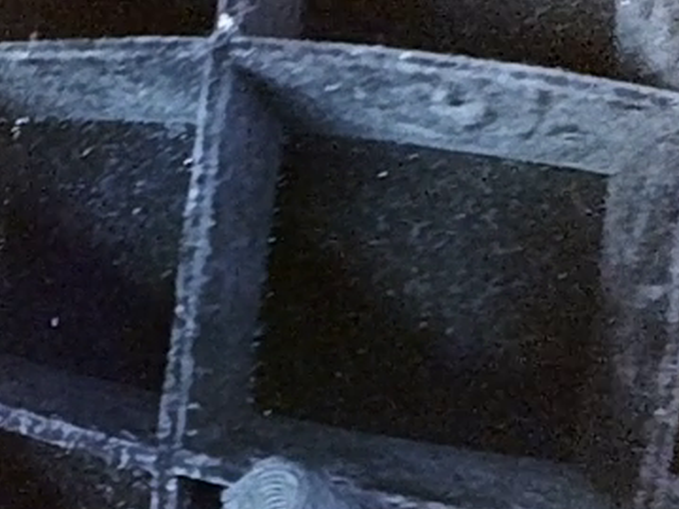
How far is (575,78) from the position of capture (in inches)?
4.17

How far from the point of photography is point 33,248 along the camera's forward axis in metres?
0.173

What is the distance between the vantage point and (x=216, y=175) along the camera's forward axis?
116 millimetres

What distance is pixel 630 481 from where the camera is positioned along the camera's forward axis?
0.347ft

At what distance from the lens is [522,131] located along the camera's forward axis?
0.133 m

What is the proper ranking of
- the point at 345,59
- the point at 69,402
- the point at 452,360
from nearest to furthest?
the point at 345,59 < the point at 69,402 < the point at 452,360

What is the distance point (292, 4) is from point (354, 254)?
6.4cm

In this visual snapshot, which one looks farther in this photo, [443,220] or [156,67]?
[443,220]

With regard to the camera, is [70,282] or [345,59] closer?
[345,59]

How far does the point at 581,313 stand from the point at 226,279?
0.087m

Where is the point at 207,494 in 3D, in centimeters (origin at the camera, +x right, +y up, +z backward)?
(-2.5, -4.7, -11.8)

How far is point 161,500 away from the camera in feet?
0.361

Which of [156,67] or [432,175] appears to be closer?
[156,67]

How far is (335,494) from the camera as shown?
10.5 centimetres

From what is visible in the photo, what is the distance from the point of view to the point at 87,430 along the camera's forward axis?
0.371 feet

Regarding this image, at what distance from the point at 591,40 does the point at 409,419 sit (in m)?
0.109

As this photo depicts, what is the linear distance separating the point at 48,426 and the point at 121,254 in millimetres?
65

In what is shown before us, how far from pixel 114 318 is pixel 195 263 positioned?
2.64 inches

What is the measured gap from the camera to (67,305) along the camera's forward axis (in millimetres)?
170

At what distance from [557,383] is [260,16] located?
4.27 inches

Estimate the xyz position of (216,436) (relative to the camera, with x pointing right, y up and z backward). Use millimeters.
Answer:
(-25, -37, -125)

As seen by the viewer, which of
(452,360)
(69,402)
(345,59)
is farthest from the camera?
(452,360)

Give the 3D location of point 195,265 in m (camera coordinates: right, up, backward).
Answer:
(-0.025, -0.002, -0.113)
